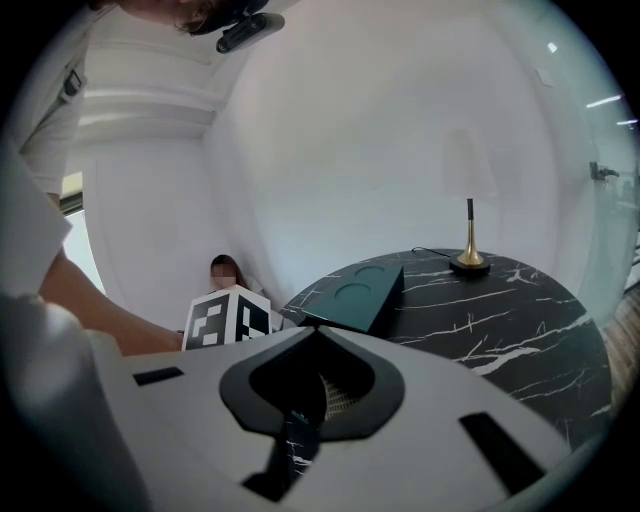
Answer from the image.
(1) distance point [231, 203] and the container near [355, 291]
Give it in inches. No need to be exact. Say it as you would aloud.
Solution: forty-six inches
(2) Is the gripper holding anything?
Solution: No object can be clearly seen in the gripper's grasp.
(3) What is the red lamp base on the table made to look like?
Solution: The lamp base is gold and black, not red.
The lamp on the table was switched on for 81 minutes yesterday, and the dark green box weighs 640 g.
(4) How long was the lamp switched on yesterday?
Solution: The lamp was switched on for 81 minutes yesterday.
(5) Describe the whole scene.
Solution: A wide fisheye view shows a white-walled room with a round black marble-patterned table holding a dark green box and a lamp with a gold and black base. A person stands close by on the left, and another person with long dark hair is further back behind a cube with black and white patterns. A glass panel with a handle is on the right.
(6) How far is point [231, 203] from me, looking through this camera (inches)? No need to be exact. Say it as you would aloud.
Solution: forty-one inches
